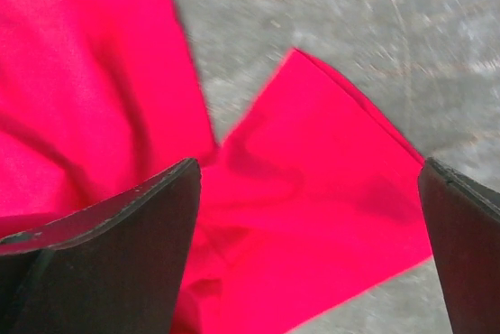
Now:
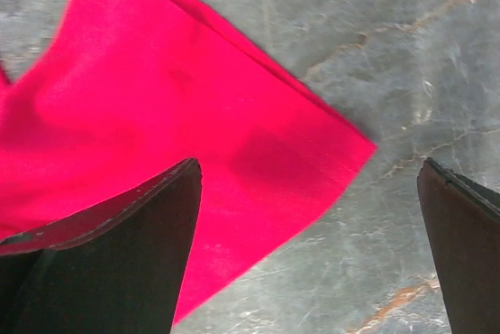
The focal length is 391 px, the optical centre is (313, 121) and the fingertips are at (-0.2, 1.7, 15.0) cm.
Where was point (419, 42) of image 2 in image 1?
out of view
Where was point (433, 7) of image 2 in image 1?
out of view
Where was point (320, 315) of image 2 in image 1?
out of view
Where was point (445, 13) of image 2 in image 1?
out of view
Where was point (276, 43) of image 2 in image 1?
[411, 131]
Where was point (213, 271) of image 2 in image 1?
[333, 289]
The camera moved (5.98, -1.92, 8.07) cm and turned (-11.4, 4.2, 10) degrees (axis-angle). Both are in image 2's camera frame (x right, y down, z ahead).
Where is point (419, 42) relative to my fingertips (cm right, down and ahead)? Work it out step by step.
In image 1: out of view, so can't triangulate
Depth by eye ≈ 17.0 cm
Right of the camera = (x - centre x) · depth / focal length = (419 - 313) · 17.0 / 391 = 4.6 cm
Down from the camera = (y - centre y) · depth / focal length = (42 - 121) · 17.0 / 391 = -3.4 cm
From the fingertips = (right, down, depth) - fingertips = (4.6, -3.4, 17.0) - (-0.2, 1.7, 15.0) = (4.8, -5.1, 2.0) cm
Would closing now pinch that exact spot? no
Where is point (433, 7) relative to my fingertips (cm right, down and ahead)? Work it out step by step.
In image 1: out of view, so can't triangulate
Depth by eye ≈ 16.7 cm
Right of the camera = (x - centre x) · depth / focal length = (433 - 313) · 16.7 / 391 = 5.1 cm
Down from the camera = (y - centre y) · depth / focal length = (7 - 121) · 16.7 / 391 = -4.9 cm
From the fingertips = (right, down, depth) - fingertips = (5.1, -4.9, 16.7) - (-0.2, 1.7, 15.0) = (5.3, -6.6, 1.7) cm
Would closing now pinch that exact spot? no
